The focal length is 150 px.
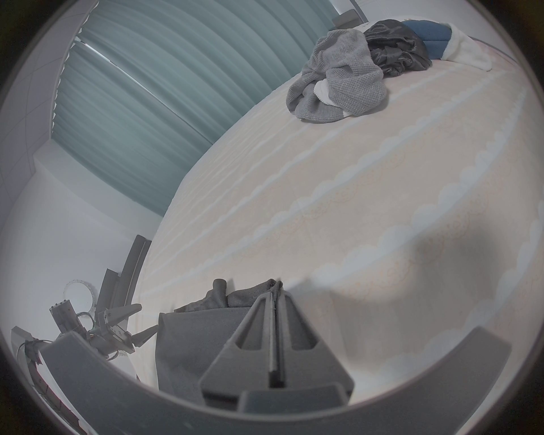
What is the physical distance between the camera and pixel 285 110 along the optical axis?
1.165 feet

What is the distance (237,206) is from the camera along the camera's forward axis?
23.9 cm

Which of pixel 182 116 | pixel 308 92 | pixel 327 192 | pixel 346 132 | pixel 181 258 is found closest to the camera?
pixel 327 192

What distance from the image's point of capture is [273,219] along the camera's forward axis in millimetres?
168

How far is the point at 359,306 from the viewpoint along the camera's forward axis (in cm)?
7.7

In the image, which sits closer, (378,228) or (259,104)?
(378,228)

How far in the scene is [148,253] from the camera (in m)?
0.700

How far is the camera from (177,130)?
3.926ft

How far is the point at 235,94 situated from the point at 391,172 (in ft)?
4.774

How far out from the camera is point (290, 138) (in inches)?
9.54

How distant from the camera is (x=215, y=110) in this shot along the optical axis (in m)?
1.116

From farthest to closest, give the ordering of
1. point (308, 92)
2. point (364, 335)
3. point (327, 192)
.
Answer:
1. point (308, 92)
2. point (327, 192)
3. point (364, 335)

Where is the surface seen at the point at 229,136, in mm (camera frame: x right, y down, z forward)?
(-225, -441, 718)

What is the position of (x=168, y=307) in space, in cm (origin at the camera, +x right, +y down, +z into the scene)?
(-22.2, 19.2, 24.4)

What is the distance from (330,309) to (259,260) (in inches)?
3.37

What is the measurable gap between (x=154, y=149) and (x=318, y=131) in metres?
1.875

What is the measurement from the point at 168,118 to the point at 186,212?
1.338 metres

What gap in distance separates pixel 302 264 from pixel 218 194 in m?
0.272

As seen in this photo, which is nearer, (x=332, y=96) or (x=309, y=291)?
(x=309, y=291)

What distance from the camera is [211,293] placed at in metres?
0.151

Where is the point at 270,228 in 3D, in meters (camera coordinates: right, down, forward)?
(-0.001, 0.012, 0.164)

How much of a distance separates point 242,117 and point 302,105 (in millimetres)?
845

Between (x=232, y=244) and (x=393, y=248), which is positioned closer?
(x=393, y=248)
